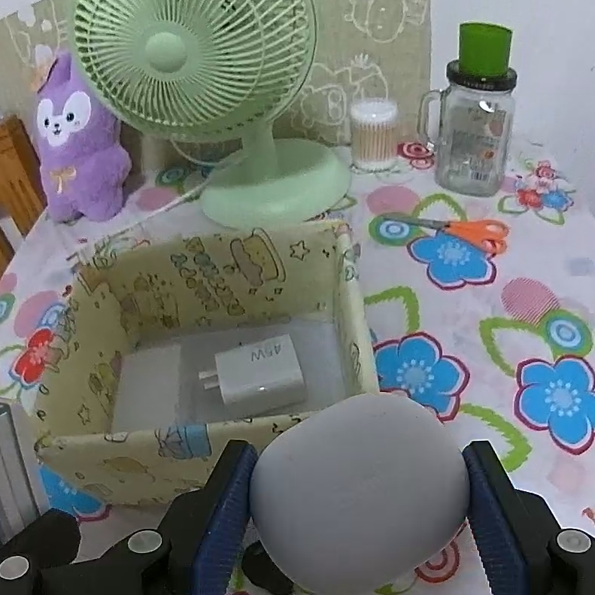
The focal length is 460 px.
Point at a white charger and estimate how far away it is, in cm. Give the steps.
Pixel: (259, 377)
Edges: (218, 389), (299, 366)
Size in pixels = sqrt((299 - 218)**2 + (389 - 366)**2) = 84 px
Actual size ~ 5.7 cm
Distance from the camera = focal length * actual size / size in pixels = 460 * 5.7 / 84 = 31.2 cm
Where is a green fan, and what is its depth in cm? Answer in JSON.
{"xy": [192, 34], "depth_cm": 26.6}
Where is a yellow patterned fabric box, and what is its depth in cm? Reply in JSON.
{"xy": [142, 292], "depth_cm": 32.1}
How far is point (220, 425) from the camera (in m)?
0.208
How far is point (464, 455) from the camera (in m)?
0.113
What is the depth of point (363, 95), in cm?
53.0
